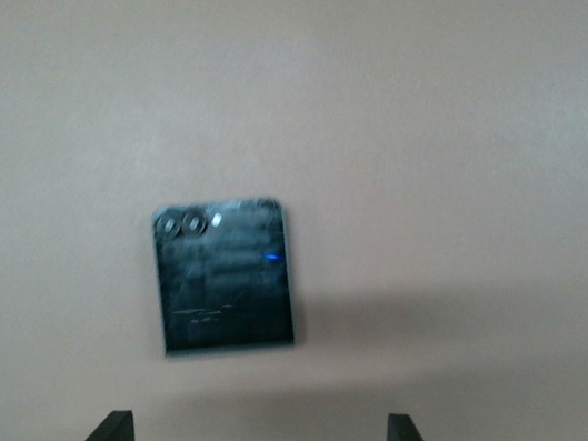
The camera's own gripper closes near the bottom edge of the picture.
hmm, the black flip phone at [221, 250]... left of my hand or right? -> Left, I think.
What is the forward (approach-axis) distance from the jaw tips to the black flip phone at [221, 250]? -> About 83 mm.
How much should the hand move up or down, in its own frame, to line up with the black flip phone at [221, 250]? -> You'd move 61 mm up.
